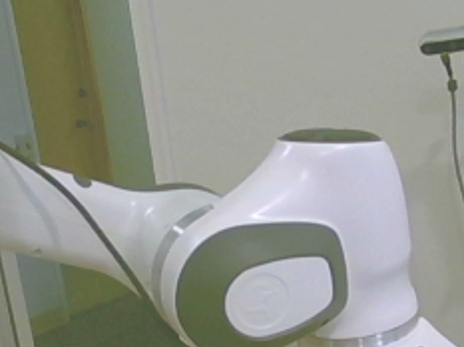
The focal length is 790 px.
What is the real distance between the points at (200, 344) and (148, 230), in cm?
10.0
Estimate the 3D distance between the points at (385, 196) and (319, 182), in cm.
4.5
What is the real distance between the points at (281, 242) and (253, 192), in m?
0.041
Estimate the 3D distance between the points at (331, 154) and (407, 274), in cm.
10.3
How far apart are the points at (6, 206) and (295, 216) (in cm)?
18.4
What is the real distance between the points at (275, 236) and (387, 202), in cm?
8.2
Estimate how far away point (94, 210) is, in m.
0.542
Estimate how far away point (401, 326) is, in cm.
51.7
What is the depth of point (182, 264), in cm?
46.4
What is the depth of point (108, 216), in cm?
54.9
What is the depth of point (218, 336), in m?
0.466
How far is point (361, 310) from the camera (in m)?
0.509
